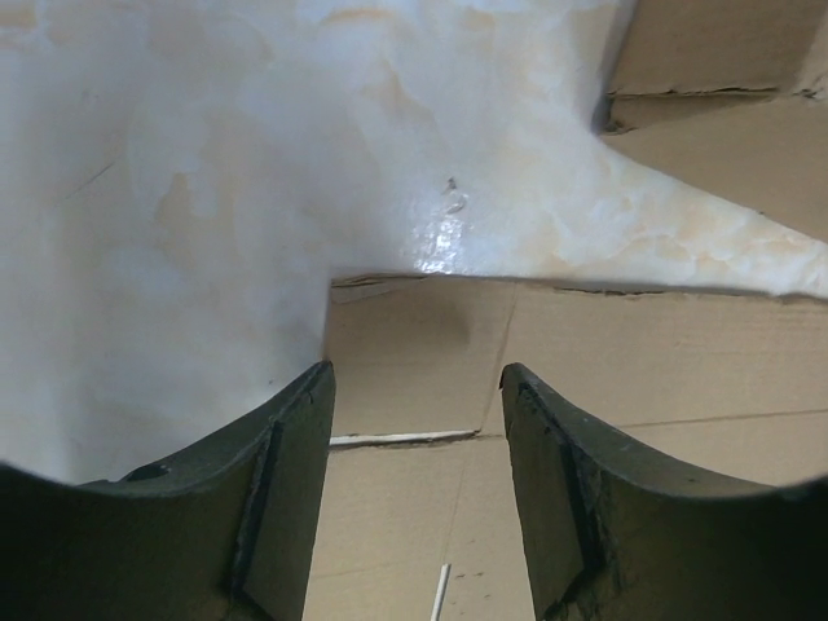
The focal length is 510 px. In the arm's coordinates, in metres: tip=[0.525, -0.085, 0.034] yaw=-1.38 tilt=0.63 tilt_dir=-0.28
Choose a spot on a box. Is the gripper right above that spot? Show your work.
Box: at (719, 83)
Spot straight below the gripper: (410, 358)
Error right in the image ≈ 0.058 m
Error up in the image ≈ 0.077 m
Image right, in the arm's axes = (cos(yaw), sin(yaw)) = (cos(-1.38), sin(-1.38)) = (0.190, -0.982)
Image up, in the arm's axes = (-sin(yaw), cos(yaw)) = (0.982, 0.190)
Move = error right × image right + error up × image up = 0.058 × (0.190, -0.982) + 0.077 × (0.982, 0.190) = (0.087, -0.042) m
Target = tip + move = (0.525, -0.085) + (0.087, -0.042) = (0.612, -0.127) m
Length of the move = √(0.087² + (-0.042)²) = 0.097 m
Lined up (within 0.02 m)? 0.097 ≥ 0.02, so no
